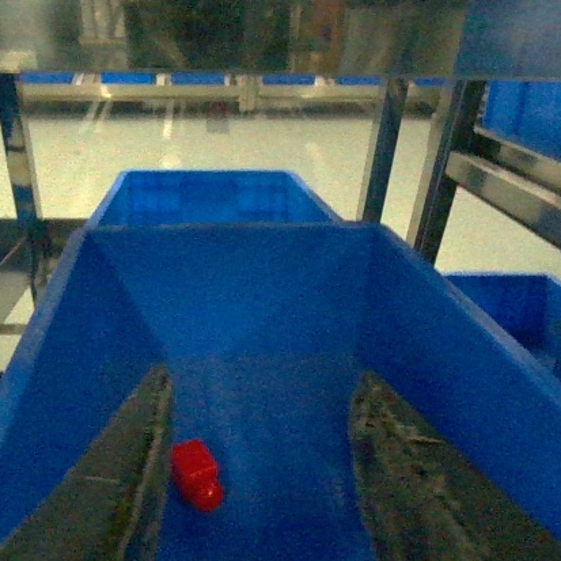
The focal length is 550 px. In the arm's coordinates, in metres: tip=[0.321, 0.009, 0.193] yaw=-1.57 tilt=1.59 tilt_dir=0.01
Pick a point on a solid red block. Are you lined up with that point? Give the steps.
Solid red block: at (194, 466)
Spot straight below the gripper: below the image
Gap right in the image ≈ -0.022 m
Gap up in the image ≈ 0.239 m
Image right, in the arm's axes = (cos(yaw), sin(yaw)) = (cos(-1.57), sin(-1.57)) = (0.001, -1.000)
Image up, in the arm's axes = (-sin(yaw), cos(yaw)) = (1.000, 0.001)
Move = gap right × image right + gap up × image up = -0.022 × (0.001, -1.000) + 0.239 × (1.000, 0.001) = (0.239, 0.022) m
Goal = tip + move = (0.321, 0.009) + (0.239, 0.022) = (0.560, 0.031) m
Distance to move = √(0.239² + 0.022²) = 0.240 m
Lined up (within 0.02 m)? 0.240 ≥ 0.02, so no
